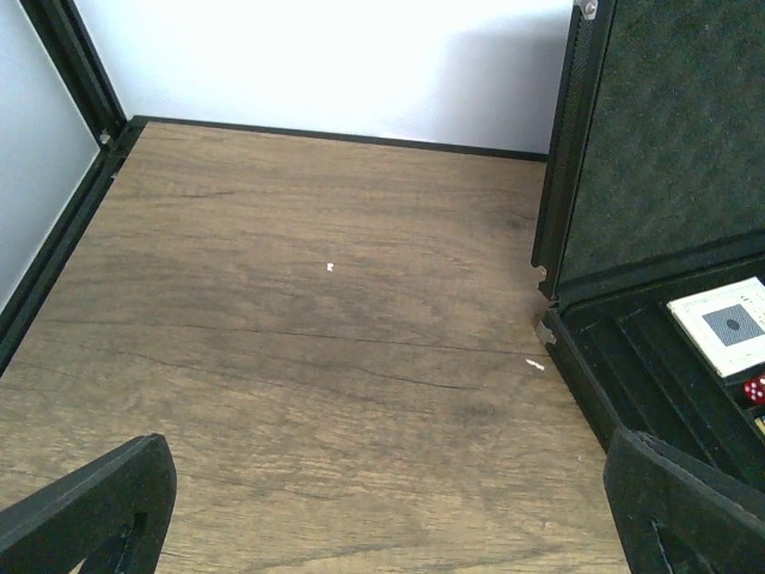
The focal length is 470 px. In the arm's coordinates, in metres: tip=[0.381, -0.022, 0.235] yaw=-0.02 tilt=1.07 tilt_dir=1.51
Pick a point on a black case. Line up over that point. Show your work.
Black case: pixel (652, 209)
Spot straight below the gripper: (363, 571)
Error right in the picture ≈ 0.192 m
Error up in the picture ≈ 0.208 m
Picture right, in the arm's axes = (cos(yaw), sin(yaw)) = (cos(-0.02), sin(-0.02)) = (1.000, -0.020)
Picture up, in the arm's axes = (-sin(yaw), cos(yaw)) = (0.020, 1.000)
Move = error right × picture right + error up × picture up = 0.192 × (1.000, -0.020) + 0.208 × (0.020, 1.000) = (0.196, 0.204) m
New position = tip + move = (0.381, -0.022) + (0.196, 0.204) = (0.577, 0.182) m
Length of the move = √(0.196² + 0.204²) = 0.283 m
Lined up before moving (within 0.02 m)? 0.283 ≥ 0.02, so no
